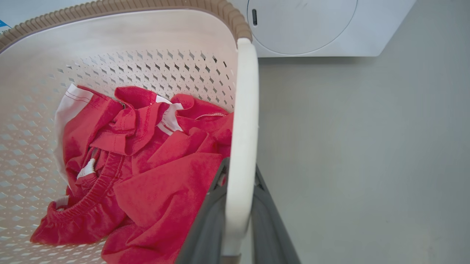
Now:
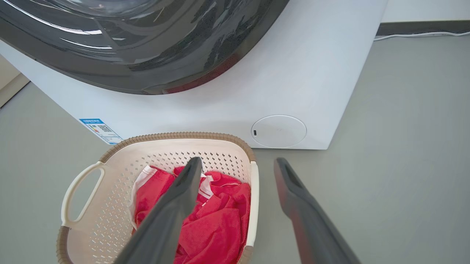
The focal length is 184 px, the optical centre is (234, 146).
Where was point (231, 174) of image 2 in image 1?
[213, 100]
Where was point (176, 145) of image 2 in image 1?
[103, 38]
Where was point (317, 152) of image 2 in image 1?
[361, 60]
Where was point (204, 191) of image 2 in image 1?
[169, 127]
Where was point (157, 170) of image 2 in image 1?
[93, 94]
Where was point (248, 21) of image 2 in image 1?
out of view
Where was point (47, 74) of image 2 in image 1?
out of view
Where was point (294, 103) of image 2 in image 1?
out of view
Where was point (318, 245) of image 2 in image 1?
on the gripper
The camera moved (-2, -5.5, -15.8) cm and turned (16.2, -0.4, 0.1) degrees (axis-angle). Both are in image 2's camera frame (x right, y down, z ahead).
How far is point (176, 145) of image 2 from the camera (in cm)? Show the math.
Match in image 1: (103, 38)
Lens distortion: small
Corrected for the turn = (103, 38) rotated by (-16.2, 0.4, -0.1) degrees = (119, 100)
Shift in x = 119 - 176 = -57 px
Pixels from centre = 119 - 234 = -115 px
Depth = (focal length * move right - pixels from centre * move ahead) / shift = (184 * (-2) - (-115) * (-15.8)) / (-57) = (-368 - 1817) / (-57) = -2185 / (-57) = 38.3 cm
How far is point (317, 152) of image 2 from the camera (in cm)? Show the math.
Match in image 1: (361, 60)
Lens distortion: small
Corrected for the turn = (361, 60) rotated by (-16.2, 0.4, -0.1) degrees = (352, 117)
Shift in x = 352 - 317 = 35 px
Pixels from centre = 352 - 234 = 118 px
Depth = (focal length * move right - pixels from centre * move ahead) / shift = (184 * (-2) - 118 * (-15.8)) / 35 = (-368 - (-1864.4)) / 35 = 1496.4 / 35 = 42.8 cm
